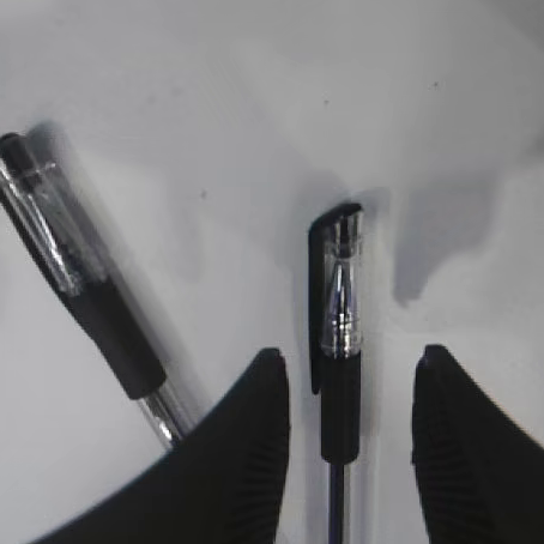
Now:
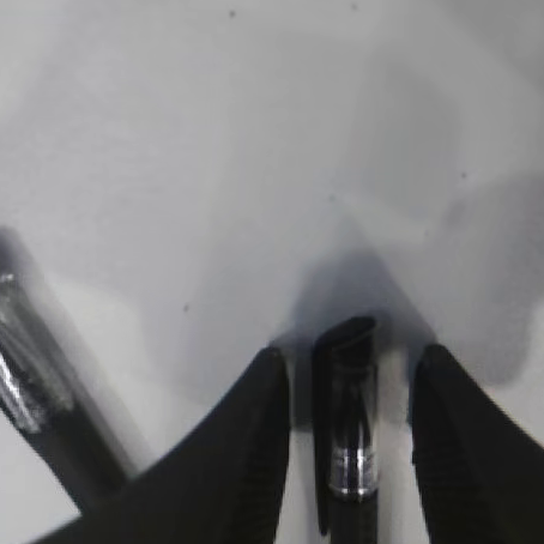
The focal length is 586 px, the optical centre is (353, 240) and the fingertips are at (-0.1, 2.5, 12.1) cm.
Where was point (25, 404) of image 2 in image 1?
[67, 271]
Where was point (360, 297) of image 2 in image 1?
[348, 183]
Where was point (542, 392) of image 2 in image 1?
[499, 259]
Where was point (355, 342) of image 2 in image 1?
[344, 221]
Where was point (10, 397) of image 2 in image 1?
[53, 263]
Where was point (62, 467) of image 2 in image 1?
[94, 329]
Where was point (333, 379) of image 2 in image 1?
[325, 253]
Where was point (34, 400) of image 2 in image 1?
[73, 268]
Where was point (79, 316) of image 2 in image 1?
[111, 202]
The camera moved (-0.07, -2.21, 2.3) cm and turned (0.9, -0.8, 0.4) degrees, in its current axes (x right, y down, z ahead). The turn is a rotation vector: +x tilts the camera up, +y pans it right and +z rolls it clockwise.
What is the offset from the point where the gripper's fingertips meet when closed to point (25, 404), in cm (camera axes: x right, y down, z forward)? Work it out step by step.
In image 1: (67, 271)
Lens distortion: small
Without the rotation = (67, 271) rotated by (-0.9, 0.8, -0.4) degrees = (77, 282)
Disparity in y = 282 − 404 = -122 px
Pixels from centre = 282 − 240 = 42 px
Depth = (focal length × move down − pixels from centre × move ahead) / disparity = (586 × (-2.21) − 42 × 2.3) / (-122) = (-1295.06 − 96.6) / (-122) = -1391.66 / (-122) = 11.4 cm
Right of the camera = (x − centre x) × depth / focal length = (25 − 353) × 11.4 / 586 = -6.4 cm
Down from the camera = (y − centre y) × depth / focal length = (404 − 240) × 11.4 / 586 = 3.2 cm
Offset = (right, down, depth) − fingertips = (-6.4, 3.2, 11.4) − (-0.1, 2.5, 12.1) = (-6.3, 0.7, -0.7) cm
Would the fingertips close on that exact spot? no
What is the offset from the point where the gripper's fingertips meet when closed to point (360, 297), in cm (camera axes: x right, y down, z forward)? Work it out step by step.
In image 1: (348, 183)
Lens distortion: small
Without the rotation = (348, 183) rotated by (-0.9, 0.8, -0.4) degrees = (356, 192)
Disparity in y = 192 − 297 = -105 px
Pixels from centre = 192 − 240 = -48 px
Depth = (focal length × move down − pixels from centre × move ahead) / disparity = (586 × (-2.21) − (-48) × 2.3) / (-105) = (-1295.06 − (-110.4)) / (-105) = -1184.66 / (-105) = 11.3 cm
Right of the camera = (x − centre x) × depth / focal length = (360 − 353) × 11.3 / 586 = 0.1 cm
Down from the camera = (y − centre y) × depth / focal length = (297 − 240) × 11.3 / 586 = 1.1 cm
Offset = (right, down, depth) − fingertips = (0.1, 1.1, 11.3) − (-0.1, 2.5, 12.1) = (0.2, -1.4, -0.8) cm
Would the fingertips close on that exact spot? maybe
